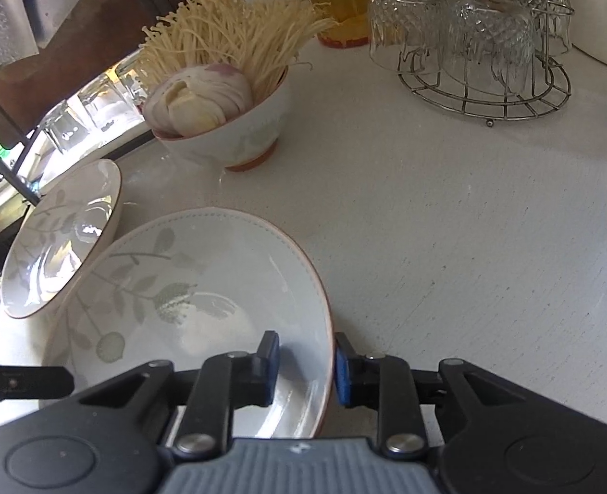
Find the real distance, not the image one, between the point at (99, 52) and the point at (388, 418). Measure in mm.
468

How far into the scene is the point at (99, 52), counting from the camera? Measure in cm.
33.5

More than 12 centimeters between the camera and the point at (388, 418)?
no

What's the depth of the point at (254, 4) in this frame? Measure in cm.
25.3

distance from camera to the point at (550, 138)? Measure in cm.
21.6

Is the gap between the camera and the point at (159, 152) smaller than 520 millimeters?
yes

